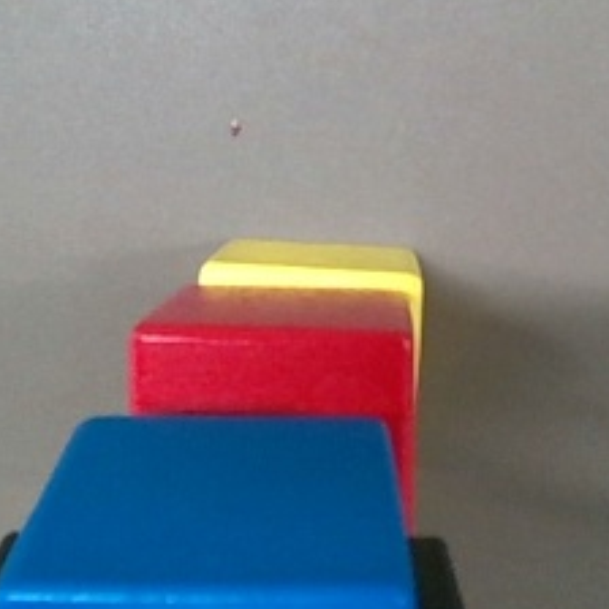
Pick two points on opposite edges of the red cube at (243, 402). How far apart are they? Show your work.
True size ≈ 4.9 cm
Edge pixels: (132, 399), (414, 409)
Size in the image = √((414 - 132)² + (409 - 399)²) = 282 px
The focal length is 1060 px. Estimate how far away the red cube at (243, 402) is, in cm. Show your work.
Distance from the camera = focal length × true size / size in the image = 1060 × 4.9 / 282 = 18.4 cm
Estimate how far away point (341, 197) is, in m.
0.276
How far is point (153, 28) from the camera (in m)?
0.275
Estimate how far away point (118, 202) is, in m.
0.280
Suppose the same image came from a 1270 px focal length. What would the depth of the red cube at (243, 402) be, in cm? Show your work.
Distance from the camera = focal length × true size / size in the image = 1270 × 4.9 / 282 = 22.1 cm
